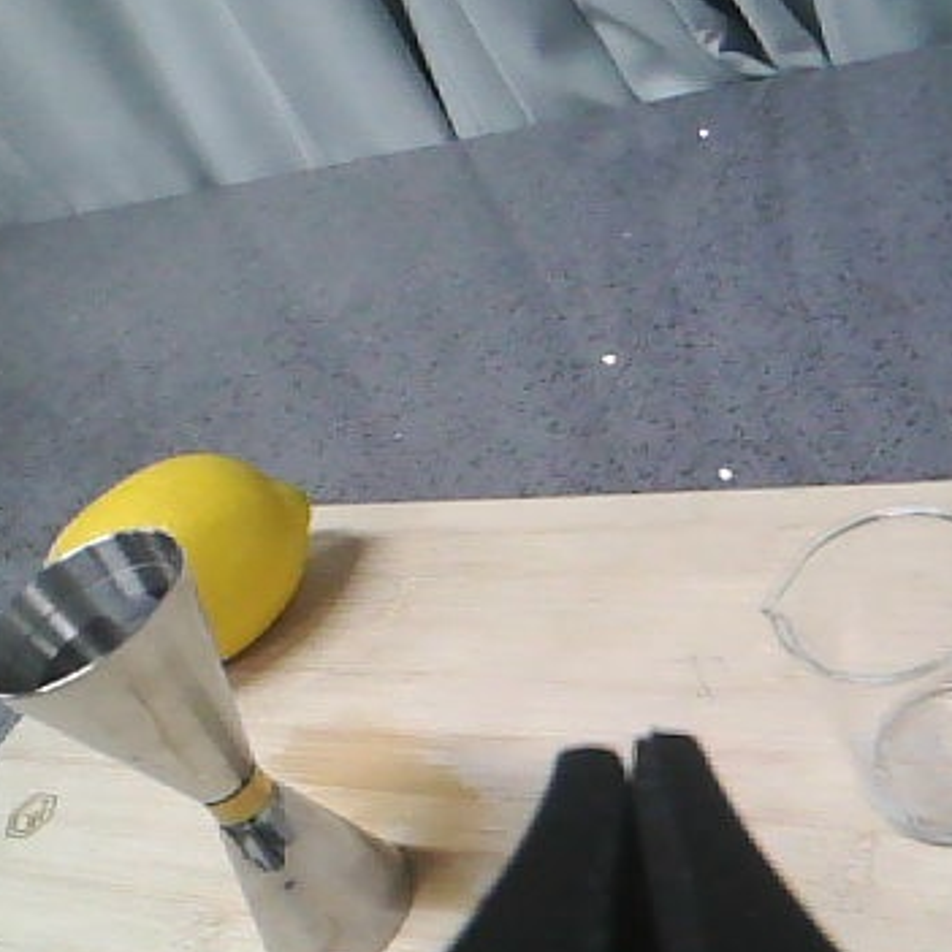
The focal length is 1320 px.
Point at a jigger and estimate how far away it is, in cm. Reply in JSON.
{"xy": [98, 652], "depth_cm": 28.8}
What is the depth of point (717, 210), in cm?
59.7
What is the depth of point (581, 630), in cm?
39.0
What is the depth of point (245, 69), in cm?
79.8
